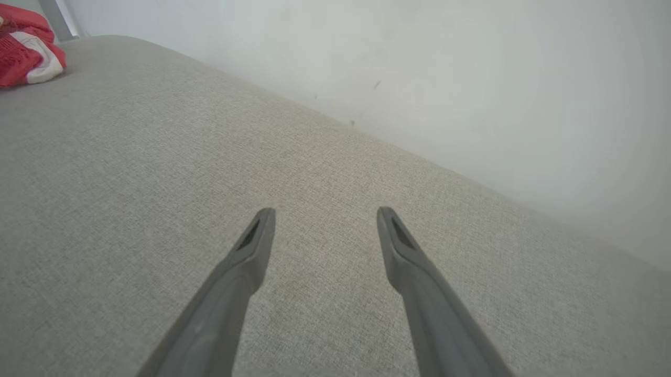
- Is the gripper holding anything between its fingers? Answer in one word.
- No
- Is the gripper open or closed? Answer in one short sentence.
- The gripper is open.
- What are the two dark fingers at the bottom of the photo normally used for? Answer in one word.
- Gripping
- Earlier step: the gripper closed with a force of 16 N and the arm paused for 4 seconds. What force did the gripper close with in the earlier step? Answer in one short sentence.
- The gripper closed with a force of 16 N.
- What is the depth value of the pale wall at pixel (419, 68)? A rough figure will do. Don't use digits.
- sixteen inches
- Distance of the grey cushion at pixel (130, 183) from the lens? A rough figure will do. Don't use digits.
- eight inches
